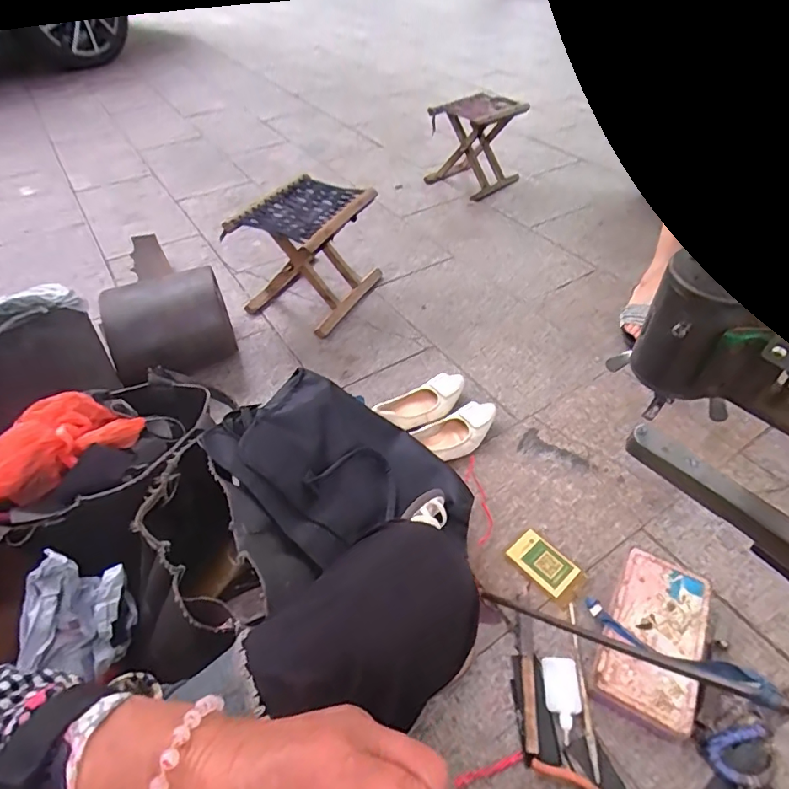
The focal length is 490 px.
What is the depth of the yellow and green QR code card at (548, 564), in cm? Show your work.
Opposite edges: (517, 539), (569, 588)
True size ≈ 11.6 cm
Size in the image = √((569 - 517)² + (588 - 539)²) = 71 px
Depth = focal length · true size / size in the image = 490 · 11.6 / 71 = 80.1 cm
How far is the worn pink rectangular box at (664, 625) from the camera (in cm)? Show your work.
Opposite edges: (678, 566), (636, 718)
True size ≈ 22.4 cm
Size in the image = √((678 - 636)² + (718 - 566)²) = 158 px
Depth = focal length · true size / size in the image = 490 · 22.4 / 158 = 69.5 cm
